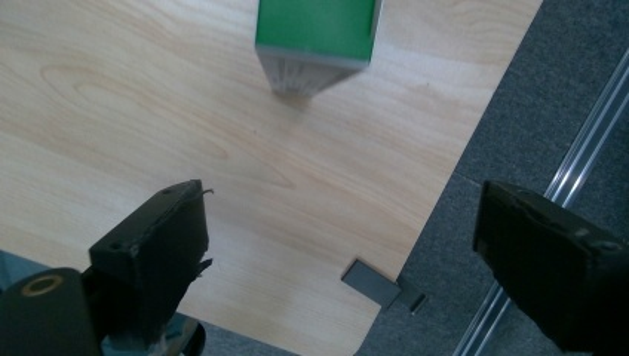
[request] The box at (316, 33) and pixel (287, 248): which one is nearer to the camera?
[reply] The box at (316, 33).
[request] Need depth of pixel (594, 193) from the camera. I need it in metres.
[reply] 0.958 metres.
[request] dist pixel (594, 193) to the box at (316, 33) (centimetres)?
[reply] 122.4 centimetres.
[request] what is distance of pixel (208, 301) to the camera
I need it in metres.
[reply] 0.239 metres.
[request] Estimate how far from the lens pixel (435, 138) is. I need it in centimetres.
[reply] 22.5 centimetres.
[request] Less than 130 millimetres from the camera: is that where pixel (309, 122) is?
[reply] Nope.
